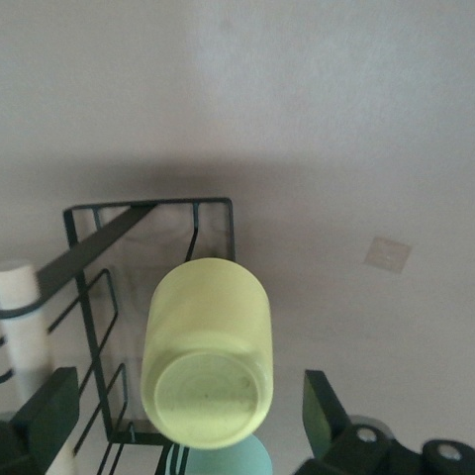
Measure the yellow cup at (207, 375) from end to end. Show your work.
Physical size: about 9.0 cm
Edges: (207, 258), (207, 449)
Apparent size = 449 - 258 = 191 px
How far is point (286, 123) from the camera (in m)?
0.268
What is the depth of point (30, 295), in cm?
13.3
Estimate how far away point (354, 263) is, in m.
0.293
